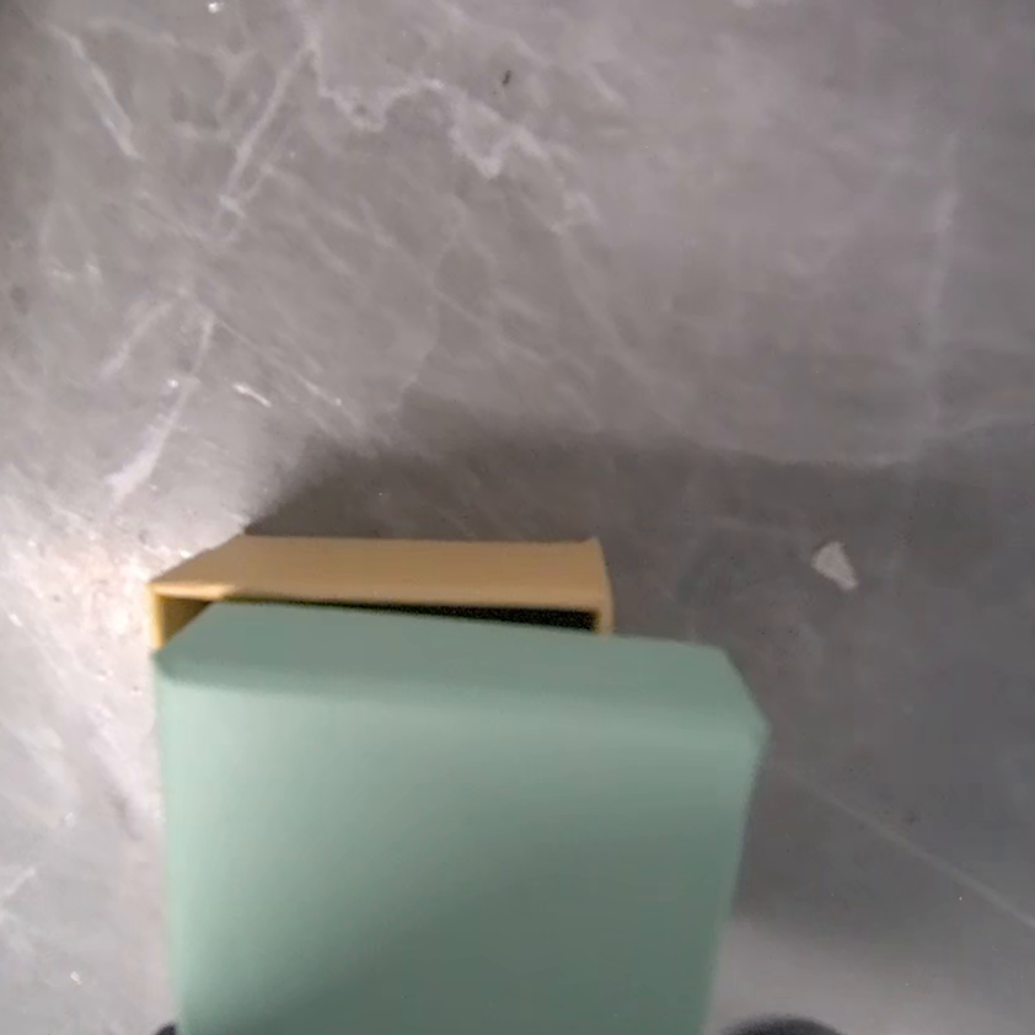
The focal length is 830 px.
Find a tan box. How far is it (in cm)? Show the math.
Location: (563, 602)
Edge pixels: (149, 592), (607, 578)
Apparent size = sqrt((607 - 149)^2 + (592 - 578)^2) = 458 px
Actual size ≈ 5.1 cm
Distance = focal length * actual size / apparent size = 830 * 5.1 / 458 = 9.2 cm
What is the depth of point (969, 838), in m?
0.107
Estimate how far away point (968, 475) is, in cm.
9.6
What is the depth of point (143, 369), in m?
0.106
